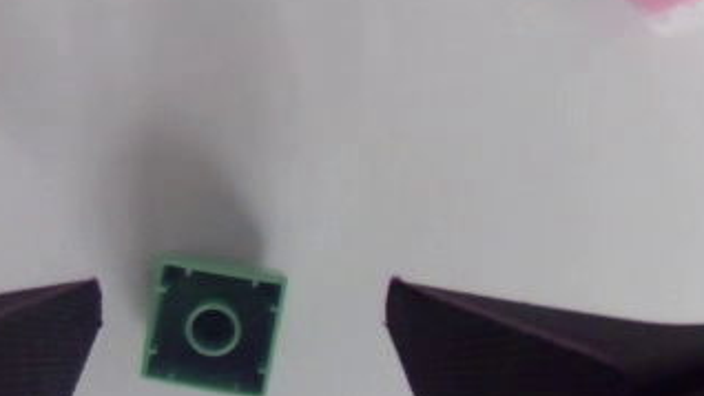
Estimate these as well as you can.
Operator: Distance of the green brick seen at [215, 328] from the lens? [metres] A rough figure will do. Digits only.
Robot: 0.12
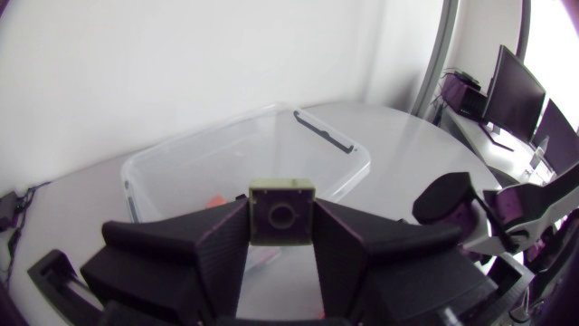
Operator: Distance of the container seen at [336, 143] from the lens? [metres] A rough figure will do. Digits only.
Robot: 0.30
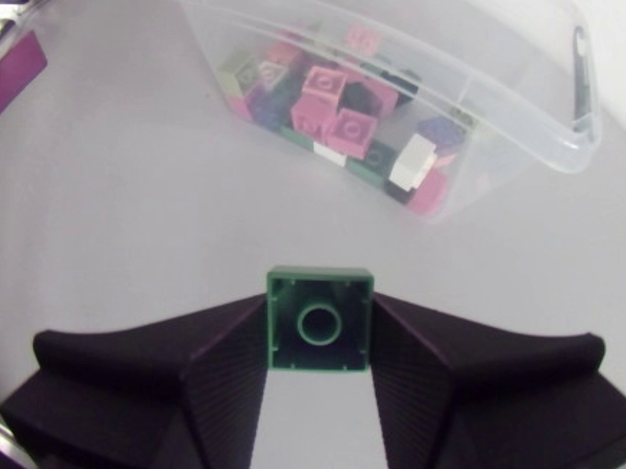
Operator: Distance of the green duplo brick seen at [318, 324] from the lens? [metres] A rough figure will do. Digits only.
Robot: 0.09
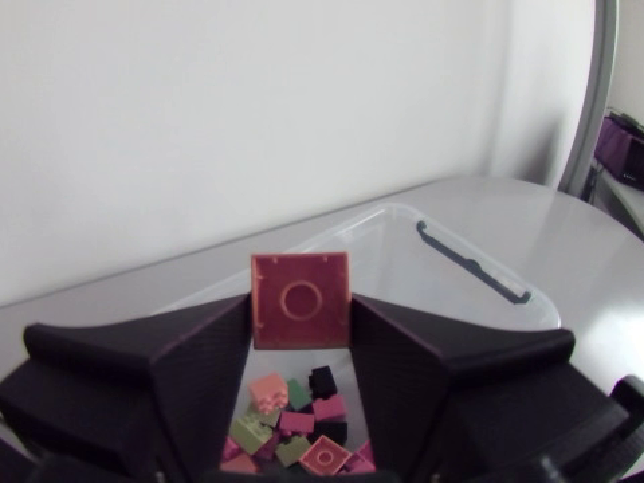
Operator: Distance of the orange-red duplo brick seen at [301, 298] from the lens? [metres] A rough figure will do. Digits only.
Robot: 0.10
